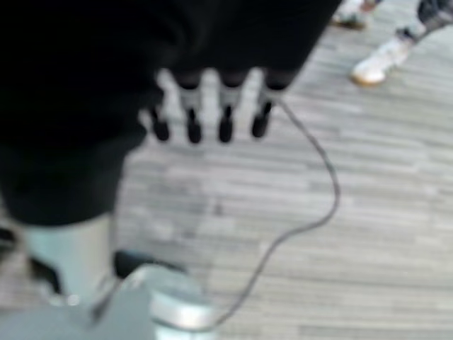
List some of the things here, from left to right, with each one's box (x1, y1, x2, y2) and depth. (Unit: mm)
white sneaker: [331, 0, 371, 30], 1030 mm
white sneaker: [351, 37, 414, 86], 898 mm

